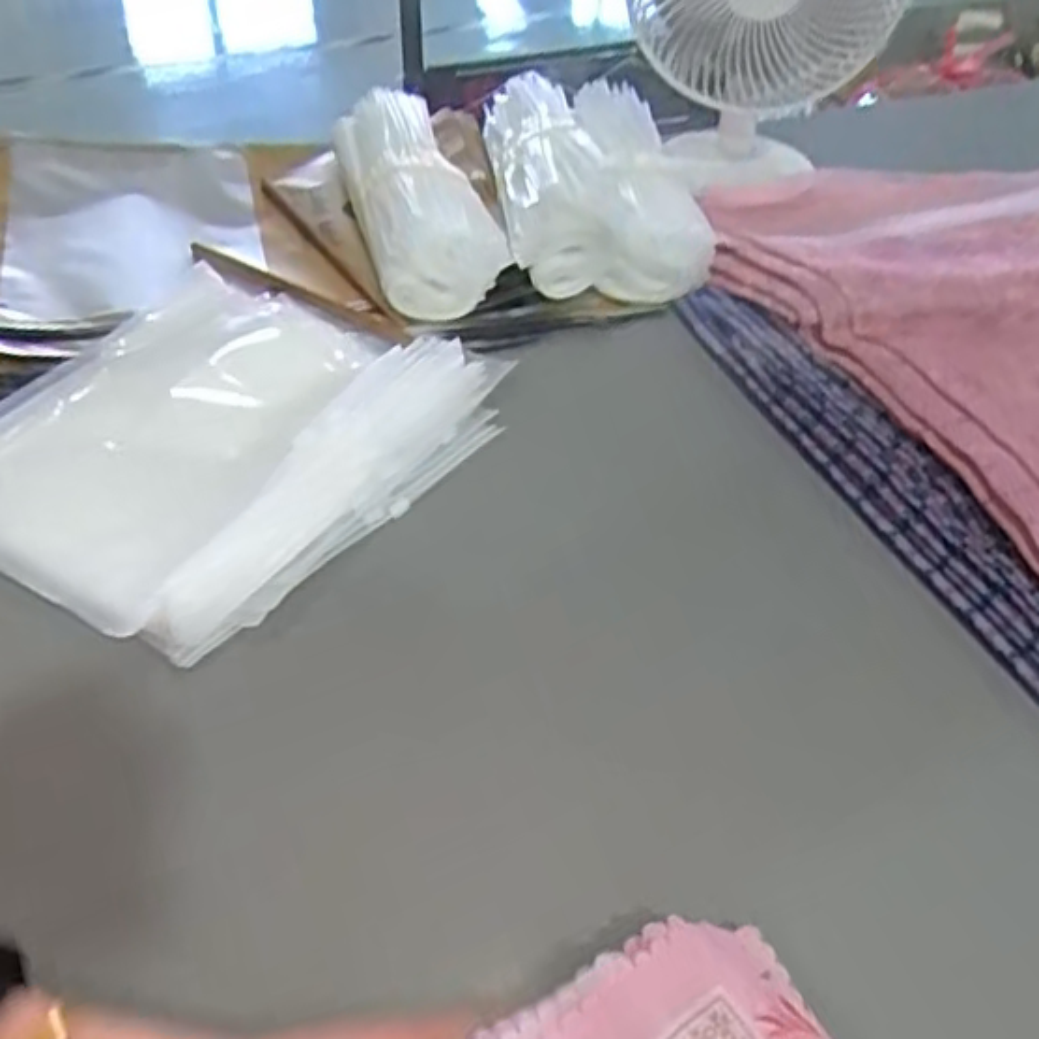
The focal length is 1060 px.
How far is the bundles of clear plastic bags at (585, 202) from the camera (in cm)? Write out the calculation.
Edges: (607, 80), (607, 296)
Actual span ≈ 15.7 cm
Span in pixels = 296 − 80 = 216 px
Depth = focal length × actual span / span in pixels = 1060 × 15.7 / 216 = 77.0 cm
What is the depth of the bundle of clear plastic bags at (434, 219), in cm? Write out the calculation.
Edges: (352, 107), (475, 308)
Actual span ≈ 16.4 cm
Span in pixels = √((475 − 352)² + (308 − 107)²) = 236 px
Depth = focal length × actual span / span in pixels = 1060 × 16.4 / 236 = 73.7 cm
